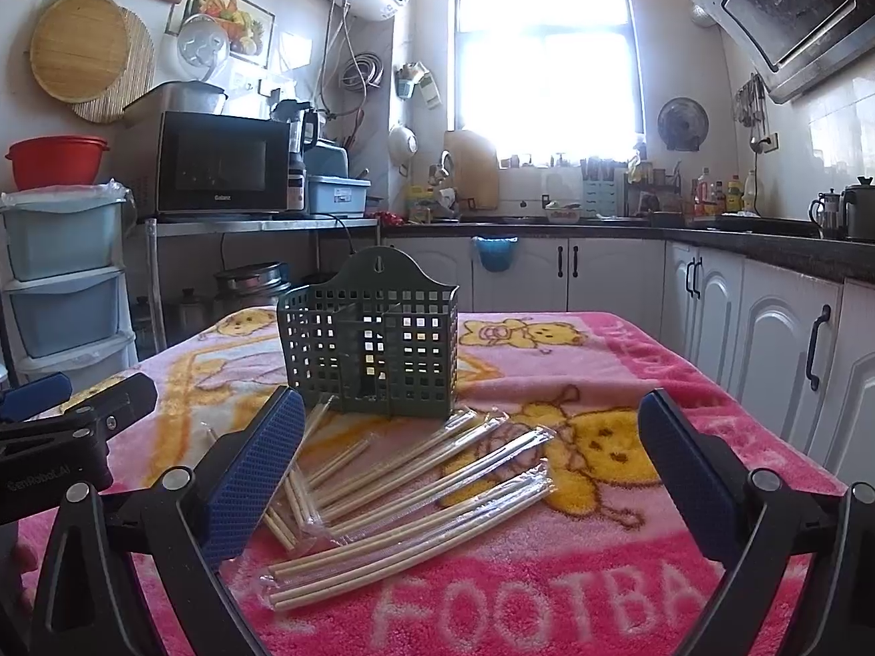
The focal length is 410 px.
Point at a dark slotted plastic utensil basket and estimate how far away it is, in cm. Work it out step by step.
Location: (370, 336)
Edges: (361, 412), (372, 247)
Apparent size = sqrt((372 - 361)**2 + (412 - 247)**2) = 165 px
Actual size ~ 17.4 cm
Distance = focal length * actual size / apparent size = 410 * 17.4 / 165 = 43.2 cm
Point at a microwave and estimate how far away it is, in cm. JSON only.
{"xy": [181, 161], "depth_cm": 79.5}
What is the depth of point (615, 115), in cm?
212.8
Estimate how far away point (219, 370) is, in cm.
47.3
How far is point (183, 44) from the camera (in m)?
1.007
